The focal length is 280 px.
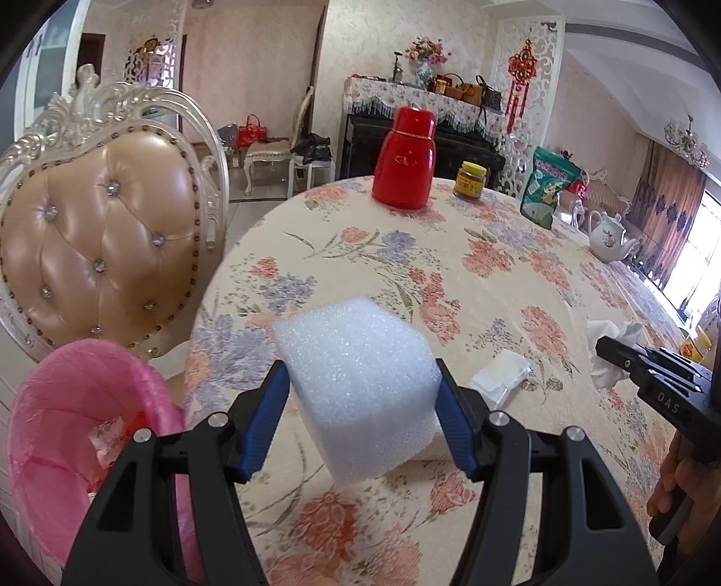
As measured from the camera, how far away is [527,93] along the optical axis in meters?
1.680

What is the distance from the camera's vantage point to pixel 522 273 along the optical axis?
472 mm

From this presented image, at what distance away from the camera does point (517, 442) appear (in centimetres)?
6.1

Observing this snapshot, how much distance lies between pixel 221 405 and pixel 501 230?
2.255 feet

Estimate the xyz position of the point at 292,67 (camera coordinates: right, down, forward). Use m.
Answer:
(-0.866, -2.984, 2.635)

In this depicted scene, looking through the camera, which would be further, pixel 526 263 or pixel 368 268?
pixel 526 263

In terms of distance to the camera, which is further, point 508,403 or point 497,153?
point 497,153

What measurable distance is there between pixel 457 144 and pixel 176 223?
242.6 cm

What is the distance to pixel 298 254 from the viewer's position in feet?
1.341

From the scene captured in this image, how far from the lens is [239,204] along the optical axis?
2.384m

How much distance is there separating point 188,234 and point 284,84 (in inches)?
143.05

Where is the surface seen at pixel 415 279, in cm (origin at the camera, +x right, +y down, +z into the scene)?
(8.2, -2.5, 39.9)

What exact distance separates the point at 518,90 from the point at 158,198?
292.9cm

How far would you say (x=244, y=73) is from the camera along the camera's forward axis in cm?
254.0

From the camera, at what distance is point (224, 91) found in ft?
8.615

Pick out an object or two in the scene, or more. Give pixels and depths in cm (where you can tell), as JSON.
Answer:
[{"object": "white foam block", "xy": [361, 388], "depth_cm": 9.0}, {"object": "green snack bag", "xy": [548, 185], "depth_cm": 66.9}, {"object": "red thermos", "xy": [408, 160], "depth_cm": 54.2}, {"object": "pink bag", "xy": [67, 433]}, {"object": "white teapot", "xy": [611, 237]}, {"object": "yellow-lidded jar", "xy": [469, 180], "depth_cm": 71.8}]

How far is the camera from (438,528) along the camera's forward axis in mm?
153

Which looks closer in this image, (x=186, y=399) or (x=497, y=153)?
(x=186, y=399)
